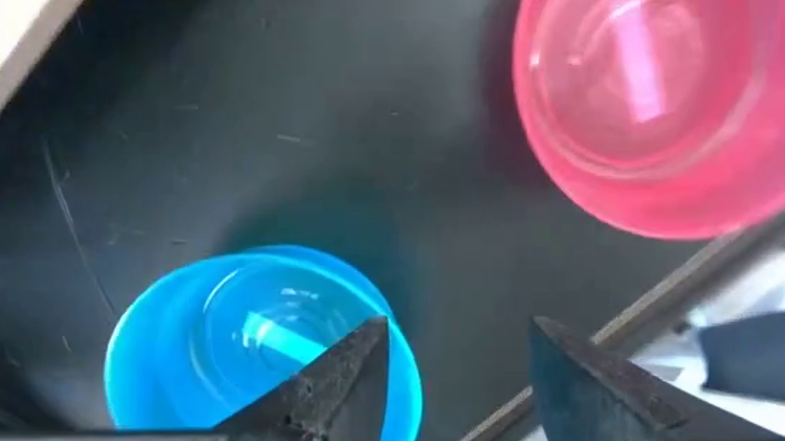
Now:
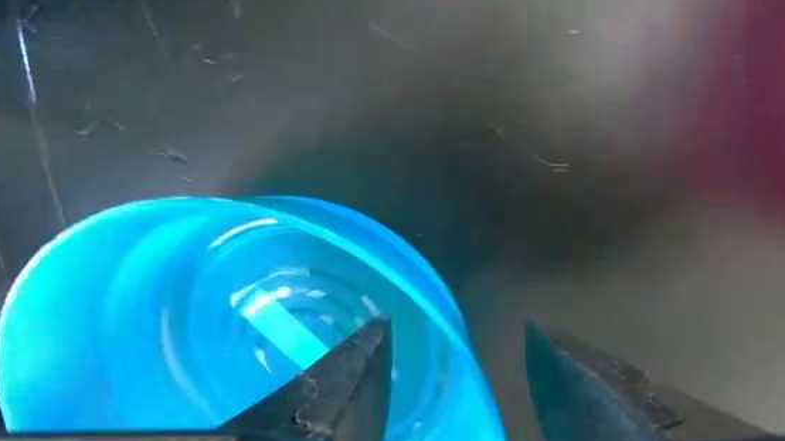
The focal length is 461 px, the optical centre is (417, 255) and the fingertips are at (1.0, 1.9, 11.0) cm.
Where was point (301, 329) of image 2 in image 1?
[293, 335]
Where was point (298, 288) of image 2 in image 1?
[282, 307]
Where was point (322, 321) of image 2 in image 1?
[307, 327]
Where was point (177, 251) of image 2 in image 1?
[195, 299]
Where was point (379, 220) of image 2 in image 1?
[327, 252]
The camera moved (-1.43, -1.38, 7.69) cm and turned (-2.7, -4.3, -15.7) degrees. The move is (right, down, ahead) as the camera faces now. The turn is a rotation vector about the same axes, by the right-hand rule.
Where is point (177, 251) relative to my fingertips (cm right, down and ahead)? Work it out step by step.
Match in image 1: (195, 299)
Lens distortion: small
Without the rotation = (195, 299) rotated by (2.7, 4.3, 15.7) degrees = (235, 221)
Shift in x = 235 − 177 = 58 px
Pixels from centre = 235 − 417 = -182 px
Depth = (focal length × move right − pixels from centre × move ahead) ÷ shift = (461 × (-1.43) − (-182) × 7.69) ÷ 58 = (-659.23 − (-1399.58)) ÷ 58 = 740.35 ÷ 58 = 12.8 cm
Right of the camera = (x − centre x) × depth ÷ focal length = (177 − 417) × 12.8 ÷ 461 = -6.7 cm
Down from the camera = (y − centre y) × depth ÷ focal length = (251 − 255) × 12.8 ÷ 461 = -0.1 cm
Offset = (right, down, depth) − fingertips = (-6.7, -0.1, 12.8) − (1.0, 1.9, 11.0) = (-7.7, -2.0, 1.8) cm
Would the fingertips close on that exact spot? no
